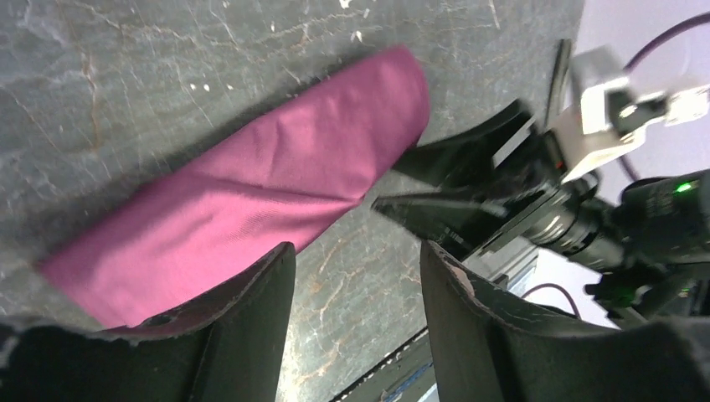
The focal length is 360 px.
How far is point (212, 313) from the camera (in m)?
0.076
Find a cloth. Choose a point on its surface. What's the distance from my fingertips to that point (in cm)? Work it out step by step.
Where the fingertips would meet: pixel (355, 247), depth: about 14.9 cm
Cloth: pixel (262, 193), depth: about 22.1 cm
Forward = object depth - fingertip depth = 22.1 - 14.9 = 7.2 cm
Right of the fingertips: about -5.8 cm
Down from the fingertips: about -2.4 cm
Distance = sqrt(forward^2 + right^2 + down^2) = sqrt(7.2^2 + (-5.8)^2 + (-2.4)^2) = 9.6 cm
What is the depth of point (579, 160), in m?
0.223
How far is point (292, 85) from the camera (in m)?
0.234
